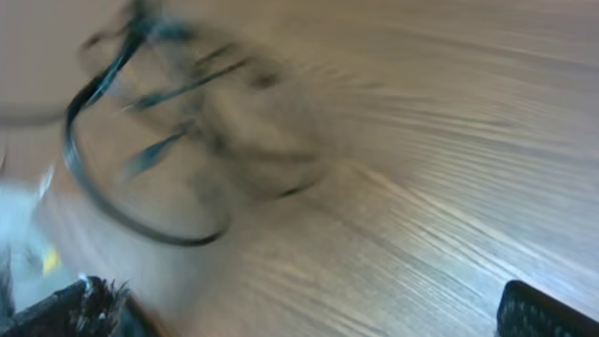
1. Tell me: pixel x=34, y=216 or pixel x=337, y=18, which is nearer the camera?
(A) pixel x=337, y=18 (B) pixel x=34, y=216
A
2. So how far away from us is pixel x=167, y=78 in this picture?
(A) 82.9 cm (B) 51.9 cm
A
3. For this image, determine the depth of pixel x=523, y=248.
(A) 81.5 cm (B) 40.8 cm
B
4. Report the depth value at pixel x=449, y=222.
(A) 13.3 cm (B) 24.6 cm (C) 45.4 cm
C
5. distance from pixel x=448, y=18 to pixel x=34, y=216?
(A) 95.9 cm (B) 187.1 cm
A
6. Work out how far pixel x=448, y=18 is from the camera's viewpoint.
(A) 54.3 cm (B) 35.0 cm (C) 84.3 cm (D) 131.0 cm
A
7. How far off is pixel x=485, y=70 from whoever took this picture?
(A) 24.1 cm (B) 49.1 cm
B
